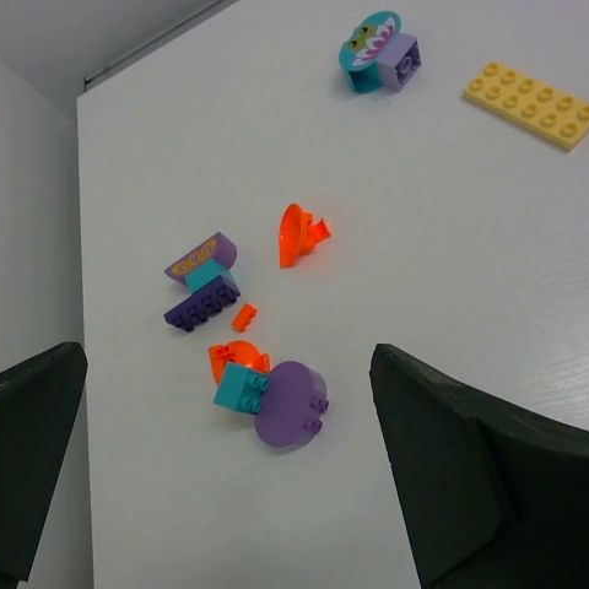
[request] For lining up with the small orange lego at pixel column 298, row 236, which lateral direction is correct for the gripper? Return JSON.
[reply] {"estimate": "right"}
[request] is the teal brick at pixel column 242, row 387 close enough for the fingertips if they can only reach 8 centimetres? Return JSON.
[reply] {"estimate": false}
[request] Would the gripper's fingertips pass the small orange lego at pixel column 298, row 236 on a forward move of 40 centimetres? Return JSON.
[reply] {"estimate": true}
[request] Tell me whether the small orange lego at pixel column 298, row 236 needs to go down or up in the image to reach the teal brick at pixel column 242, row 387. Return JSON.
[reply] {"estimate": "down"}
